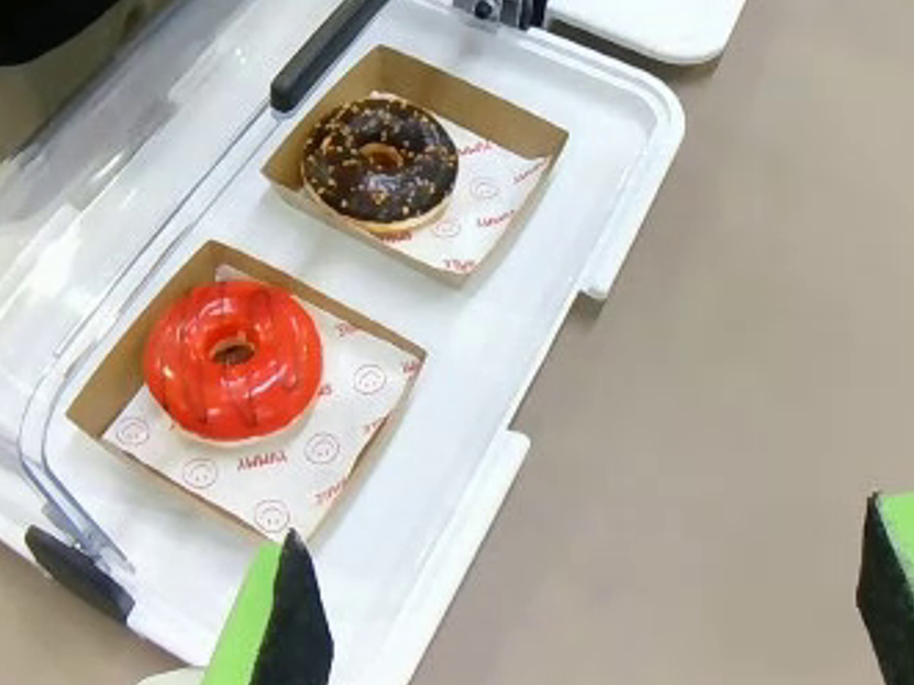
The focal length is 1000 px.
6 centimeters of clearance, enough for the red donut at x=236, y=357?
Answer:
Nope.
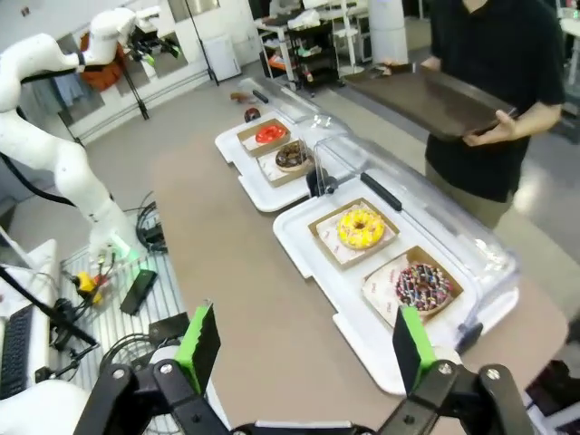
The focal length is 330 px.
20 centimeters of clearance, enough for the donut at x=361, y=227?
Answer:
Yep.
